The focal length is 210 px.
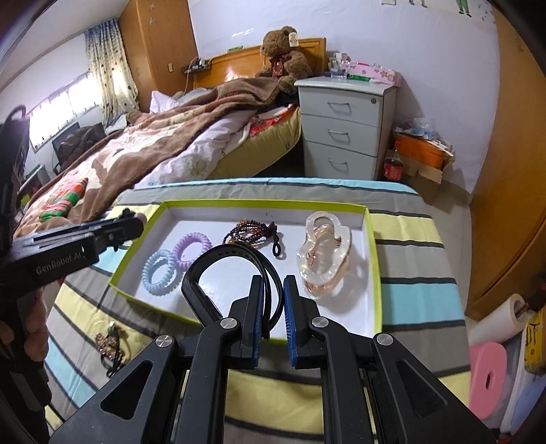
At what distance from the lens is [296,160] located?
3.841 ft

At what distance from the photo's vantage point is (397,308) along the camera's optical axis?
0.538 ft

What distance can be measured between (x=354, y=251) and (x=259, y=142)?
0.73m

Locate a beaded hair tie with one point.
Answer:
(109,345)

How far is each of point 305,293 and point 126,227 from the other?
0.562 feet

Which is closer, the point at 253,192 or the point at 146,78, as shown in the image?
the point at 253,192

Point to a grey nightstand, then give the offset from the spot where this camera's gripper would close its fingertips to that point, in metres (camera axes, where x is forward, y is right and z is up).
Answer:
(345, 129), offset (0.671, 0.319, 0.468)

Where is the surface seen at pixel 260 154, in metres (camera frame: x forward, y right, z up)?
(0.849, -0.046, 0.317)

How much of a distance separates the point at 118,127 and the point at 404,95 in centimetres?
263.3

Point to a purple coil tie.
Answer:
(191, 249)

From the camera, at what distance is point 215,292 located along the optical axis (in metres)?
0.20

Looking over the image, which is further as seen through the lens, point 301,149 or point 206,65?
point 206,65

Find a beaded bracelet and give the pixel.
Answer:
(248, 232)

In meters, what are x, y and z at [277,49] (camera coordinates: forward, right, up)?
(0.802, 0.034, 0.946)

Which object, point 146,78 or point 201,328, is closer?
point 201,328

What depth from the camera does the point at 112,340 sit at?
6.28 inches

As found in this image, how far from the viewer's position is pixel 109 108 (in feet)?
5.31

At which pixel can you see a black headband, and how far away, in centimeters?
(202, 267), 12.8 centimeters

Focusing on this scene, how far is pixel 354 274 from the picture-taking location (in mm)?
198

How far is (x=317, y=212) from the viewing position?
0.22 metres

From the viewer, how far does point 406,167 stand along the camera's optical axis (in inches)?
33.87

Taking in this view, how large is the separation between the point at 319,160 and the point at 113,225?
1.00 m

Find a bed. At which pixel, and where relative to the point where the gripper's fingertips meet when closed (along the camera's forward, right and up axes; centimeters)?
[136,153], offset (57.3, -56.3, 35.1)
